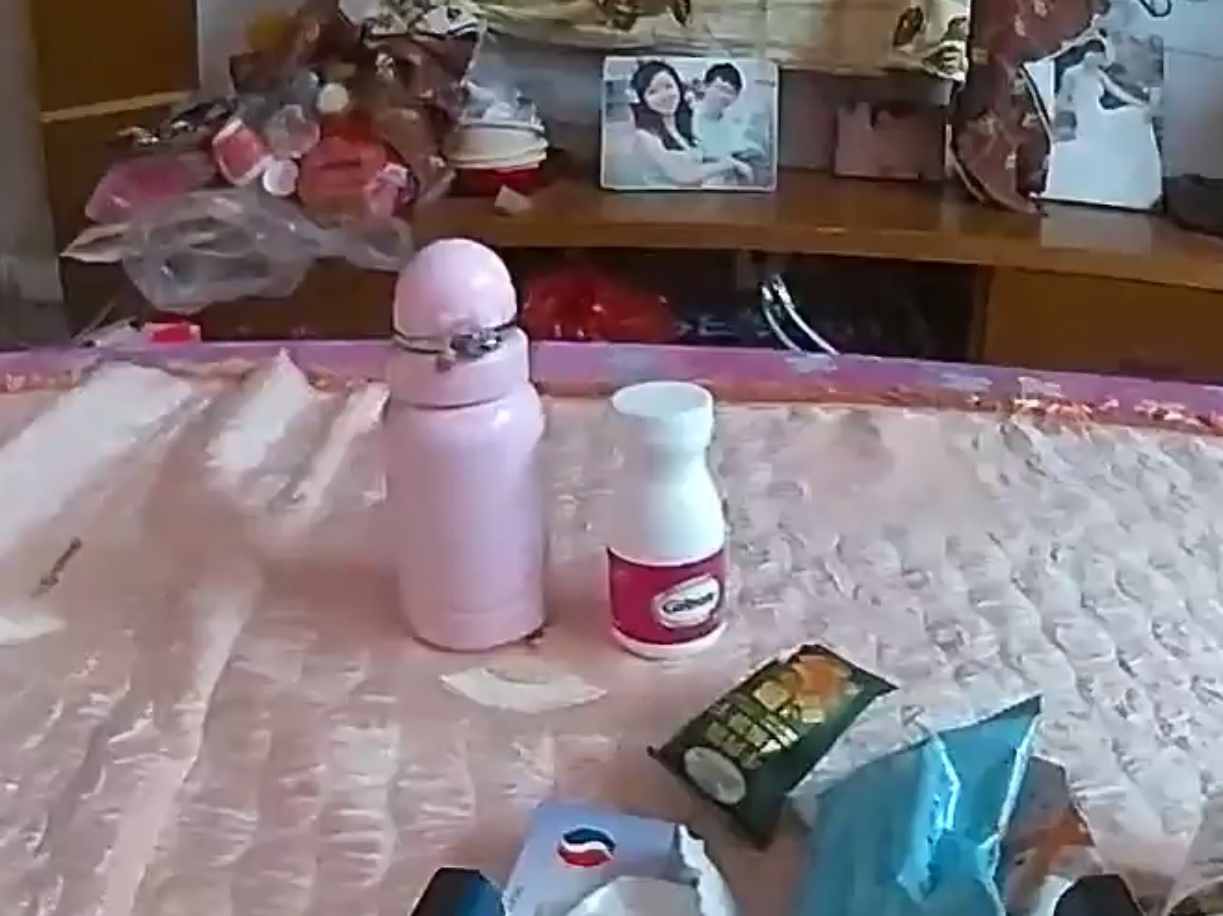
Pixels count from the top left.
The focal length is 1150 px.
So that the arms' paths don't cross, which object should the right-hand arm in the image handle, the pink bottle at [467, 420] or the white jar?
the white jar
From the camera's view, to catch the white jar before it topples sideways into the pink bottle at [467, 420], put the support on its right or left side?
left
